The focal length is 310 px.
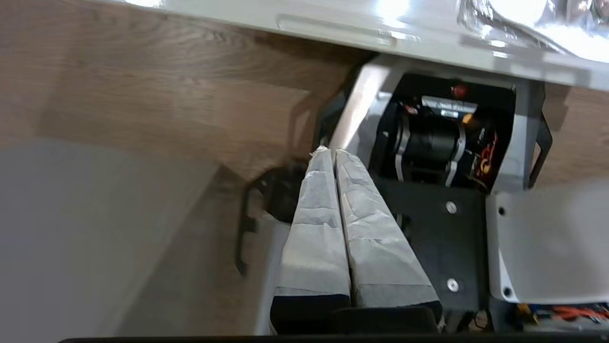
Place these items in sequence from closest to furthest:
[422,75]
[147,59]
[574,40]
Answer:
[574,40] < [422,75] < [147,59]

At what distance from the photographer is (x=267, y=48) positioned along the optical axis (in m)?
0.875

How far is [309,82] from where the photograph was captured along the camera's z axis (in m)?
0.912

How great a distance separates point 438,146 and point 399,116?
123 millimetres

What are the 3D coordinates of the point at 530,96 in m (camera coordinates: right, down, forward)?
(0.508, -0.175, 0.696)

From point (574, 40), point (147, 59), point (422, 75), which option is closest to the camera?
point (574, 40)

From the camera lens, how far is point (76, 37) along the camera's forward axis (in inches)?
33.05

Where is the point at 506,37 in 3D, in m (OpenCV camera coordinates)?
(0.329, -0.223, 0.502)

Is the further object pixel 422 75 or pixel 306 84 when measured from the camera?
pixel 306 84

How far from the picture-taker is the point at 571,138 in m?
1.019

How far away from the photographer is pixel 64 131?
0.887 meters

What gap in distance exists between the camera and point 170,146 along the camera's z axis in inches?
35.83

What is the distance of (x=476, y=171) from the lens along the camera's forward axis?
0.783 metres

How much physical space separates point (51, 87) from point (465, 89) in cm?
110.5

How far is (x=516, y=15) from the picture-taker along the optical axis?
0.463 meters

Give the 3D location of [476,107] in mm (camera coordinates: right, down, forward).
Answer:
(394, -153, 710)

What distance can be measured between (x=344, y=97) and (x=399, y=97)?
12.5 cm

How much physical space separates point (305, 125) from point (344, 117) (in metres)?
0.219

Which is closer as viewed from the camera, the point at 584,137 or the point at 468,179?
the point at 468,179

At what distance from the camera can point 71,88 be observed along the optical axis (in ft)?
2.918

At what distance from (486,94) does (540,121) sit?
16.5 cm

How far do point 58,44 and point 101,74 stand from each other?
122mm
